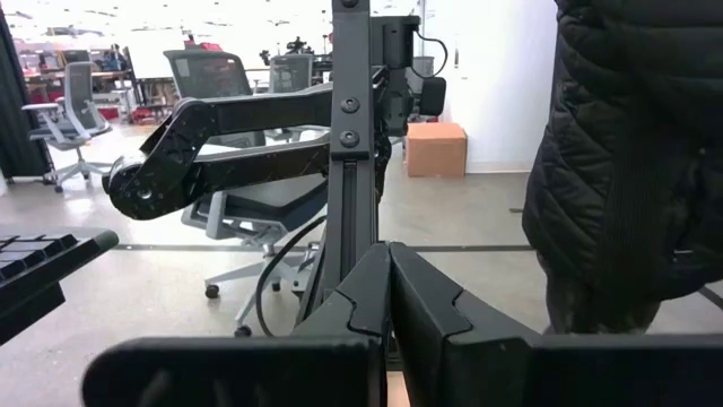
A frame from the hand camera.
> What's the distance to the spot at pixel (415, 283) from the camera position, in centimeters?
It's roughly 7.8 cm from the lens.
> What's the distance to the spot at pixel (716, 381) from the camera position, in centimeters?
It's roughly 3.4 cm from the lens.
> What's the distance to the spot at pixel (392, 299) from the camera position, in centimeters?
It's roughly 9.2 cm from the lens.
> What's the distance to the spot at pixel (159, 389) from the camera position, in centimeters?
It's roughly 3.5 cm from the lens.
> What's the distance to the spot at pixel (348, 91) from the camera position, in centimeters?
It's roughly 19.0 cm from the lens.
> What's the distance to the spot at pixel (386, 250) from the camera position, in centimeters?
It's roughly 9.7 cm from the lens.
